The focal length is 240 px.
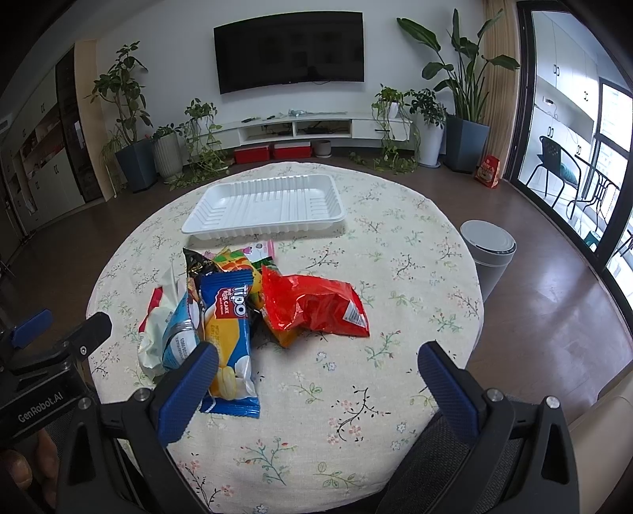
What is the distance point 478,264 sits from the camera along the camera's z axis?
1.959ft

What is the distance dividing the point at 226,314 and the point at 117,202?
2827 millimetres

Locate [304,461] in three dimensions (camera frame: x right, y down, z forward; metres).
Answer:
(-0.010, 0.145, 0.147)

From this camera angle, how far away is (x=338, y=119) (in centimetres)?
181.6

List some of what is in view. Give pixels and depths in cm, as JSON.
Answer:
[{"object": "red bag", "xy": [313, 305], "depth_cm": 22.0}, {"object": "blue Tipo cake packet", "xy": [234, 328], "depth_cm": 19.3}]

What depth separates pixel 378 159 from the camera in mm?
1999

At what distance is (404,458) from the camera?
0.15m

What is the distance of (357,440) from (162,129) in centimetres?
263.2

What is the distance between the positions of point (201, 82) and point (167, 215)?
229.3cm

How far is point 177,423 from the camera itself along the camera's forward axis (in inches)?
2.37

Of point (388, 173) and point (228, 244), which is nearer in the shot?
point (228, 244)

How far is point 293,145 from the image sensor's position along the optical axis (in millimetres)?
2063

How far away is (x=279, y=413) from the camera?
0.18m

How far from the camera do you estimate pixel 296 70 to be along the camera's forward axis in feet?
5.50

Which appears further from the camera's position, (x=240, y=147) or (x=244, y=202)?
(x=240, y=147)

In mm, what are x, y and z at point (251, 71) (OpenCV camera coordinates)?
(-626, -1931, 1637)

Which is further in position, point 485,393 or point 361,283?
point 361,283

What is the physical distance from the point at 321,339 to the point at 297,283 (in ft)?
0.21
